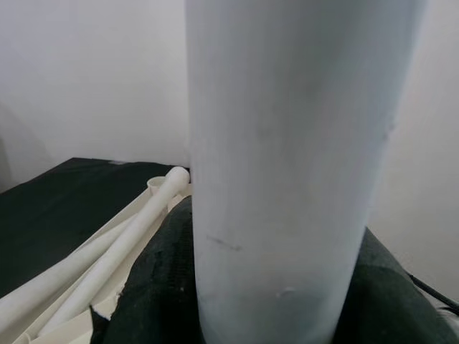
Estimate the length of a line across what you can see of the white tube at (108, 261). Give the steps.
Physical size ≈ 35.9 cm
Endpoints: (58, 324), (184, 169)
Apparent size = √((184 − 58)² + (324 − 169)²) = 200 px
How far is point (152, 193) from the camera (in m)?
0.609
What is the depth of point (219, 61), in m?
0.050
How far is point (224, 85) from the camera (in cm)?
5.1
